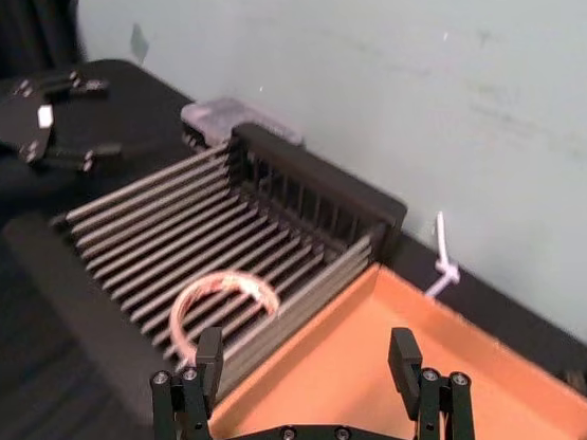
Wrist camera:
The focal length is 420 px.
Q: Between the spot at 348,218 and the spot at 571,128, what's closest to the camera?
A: The closer one is the spot at 571,128.
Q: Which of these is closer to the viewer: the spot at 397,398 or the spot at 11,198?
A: That would be the spot at 397,398.
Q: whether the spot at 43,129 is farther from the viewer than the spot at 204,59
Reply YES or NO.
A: NO.
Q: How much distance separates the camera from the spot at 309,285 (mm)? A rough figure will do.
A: It's roughly 305 mm from the lens.
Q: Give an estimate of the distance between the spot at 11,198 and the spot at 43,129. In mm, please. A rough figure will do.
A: About 183 mm apart.
